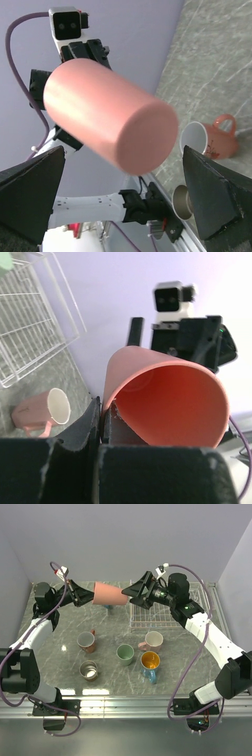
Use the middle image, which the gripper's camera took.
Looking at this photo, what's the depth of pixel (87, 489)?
Approx. 2.6 in.
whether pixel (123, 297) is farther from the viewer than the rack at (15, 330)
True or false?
True.
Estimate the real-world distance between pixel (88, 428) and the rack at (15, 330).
Approx. 21.6 in.
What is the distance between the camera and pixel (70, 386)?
Approx. 29.4 in.
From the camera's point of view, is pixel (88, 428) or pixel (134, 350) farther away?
Pixel (134, 350).
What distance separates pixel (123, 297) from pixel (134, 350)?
Approx. 25.1 in.
